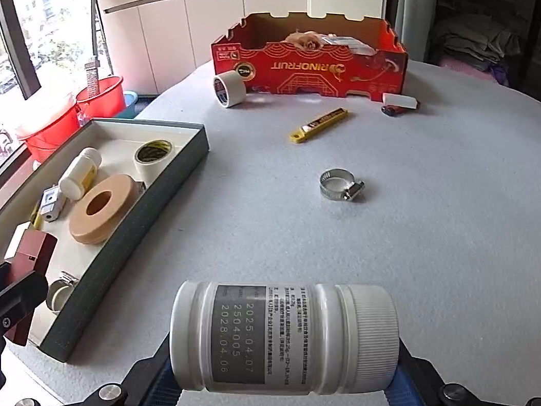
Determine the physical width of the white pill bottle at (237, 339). 35 mm.
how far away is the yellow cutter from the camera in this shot 392 mm.
